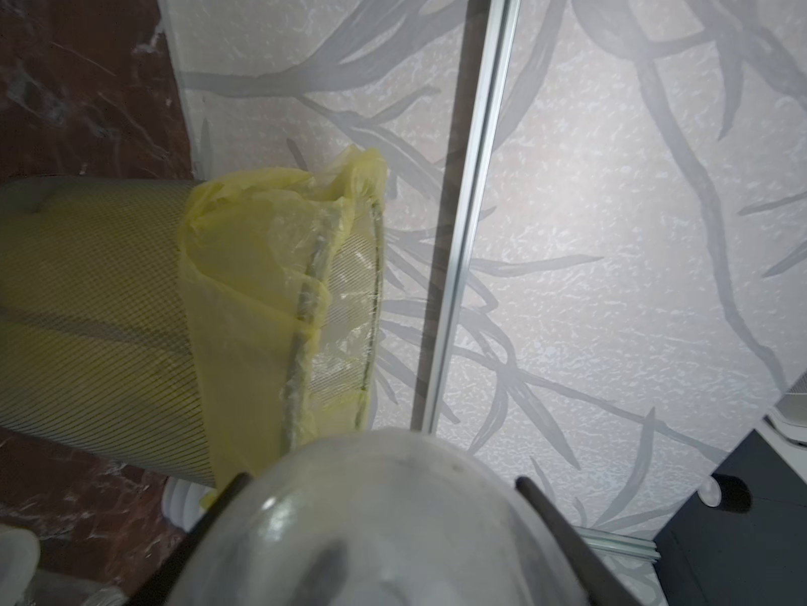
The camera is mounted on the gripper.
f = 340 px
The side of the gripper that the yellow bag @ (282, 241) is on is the left.
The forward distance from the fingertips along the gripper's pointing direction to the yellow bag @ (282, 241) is 10.1cm.
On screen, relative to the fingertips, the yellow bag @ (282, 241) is higher.
